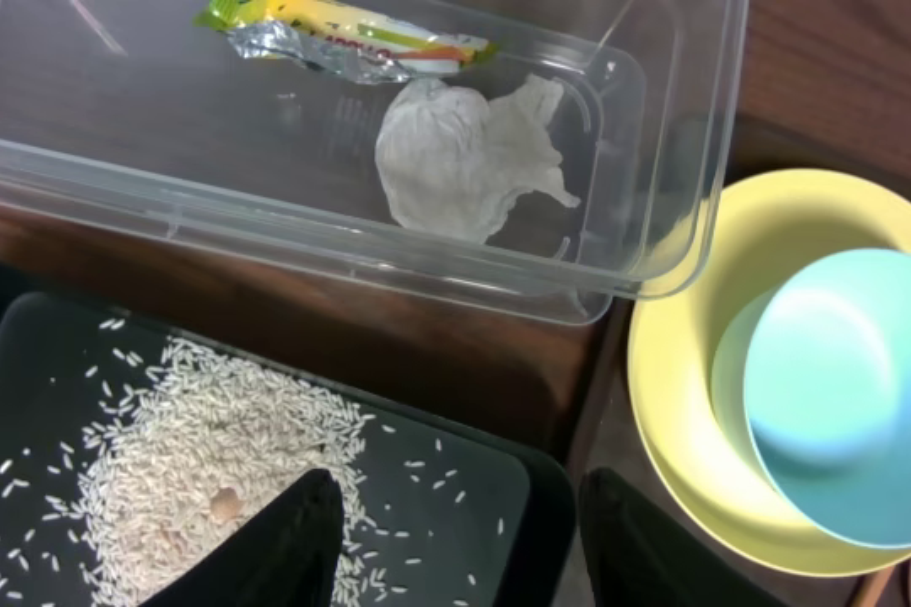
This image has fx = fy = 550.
<question>Is the black tray at <7, 329> within a radius of 10 cm around the gripper fingertips?</question>
<answer>No.</answer>
